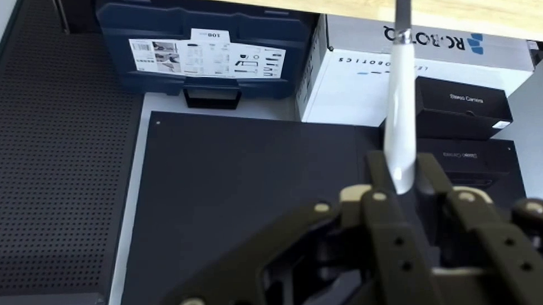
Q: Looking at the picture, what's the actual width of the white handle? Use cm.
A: Approx. 1.1 centimetres
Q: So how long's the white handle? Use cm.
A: Approx. 5.8 centimetres
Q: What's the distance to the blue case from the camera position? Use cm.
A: Approx. 70.0 centimetres
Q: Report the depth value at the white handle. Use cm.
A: Approx. 15.7 centimetres
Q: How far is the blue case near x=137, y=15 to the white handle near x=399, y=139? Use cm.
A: Approx. 67.9 centimetres
